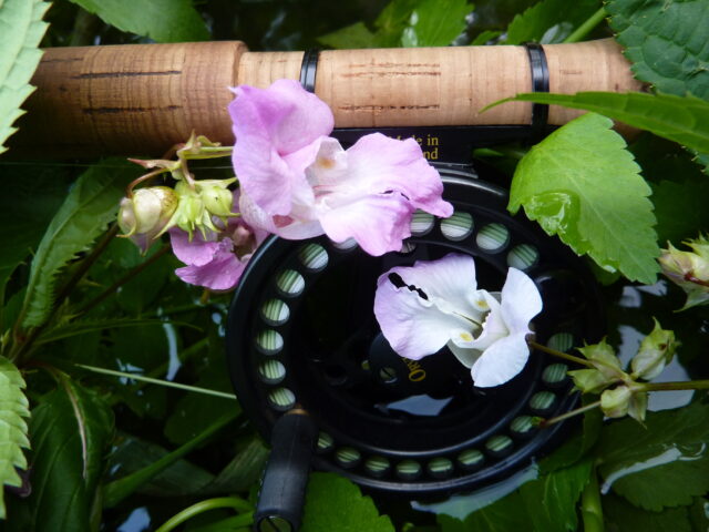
Across, is the reel spool bigger than 4 centimeters?
=> yes
Give an estimate of the overall length of the flower petal near (277, 141).
=> 2.7 centimeters
Please tell me how long the pink balsam flower near (325, 173) is.
=> 4.8 centimeters
Grasp planning: width of the green leaf near (589, 196)?
=> 2.3 centimeters
